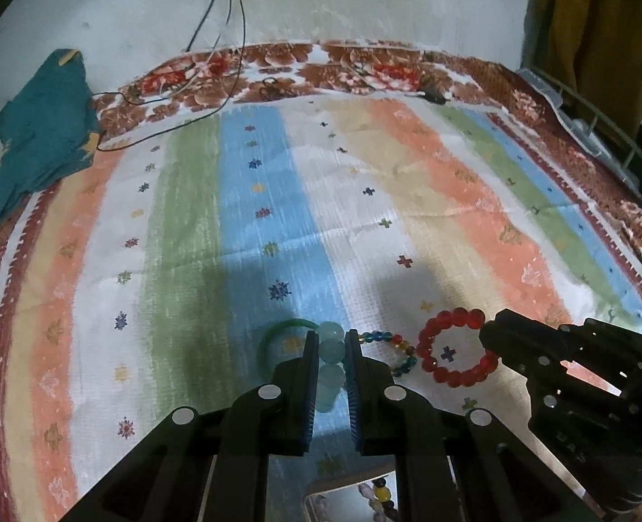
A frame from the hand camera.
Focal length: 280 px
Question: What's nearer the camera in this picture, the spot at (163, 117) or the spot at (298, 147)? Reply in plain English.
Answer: Between the spot at (163, 117) and the spot at (298, 147), the lens is nearest to the spot at (298, 147).

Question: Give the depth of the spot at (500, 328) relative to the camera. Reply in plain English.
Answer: Along the camera's viewing axis, the spot at (500, 328) is 13.6 centimeters out.

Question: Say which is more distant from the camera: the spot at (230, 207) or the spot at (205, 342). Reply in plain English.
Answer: Of the two, the spot at (230, 207) and the spot at (205, 342), the farther is the spot at (230, 207).

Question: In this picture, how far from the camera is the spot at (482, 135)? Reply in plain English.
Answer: The spot at (482, 135) is at a depth of 54.1 centimeters.

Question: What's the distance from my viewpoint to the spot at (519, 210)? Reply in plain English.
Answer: From the viewpoint of this photo, the spot at (519, 210) is 38.8 centimeters away.

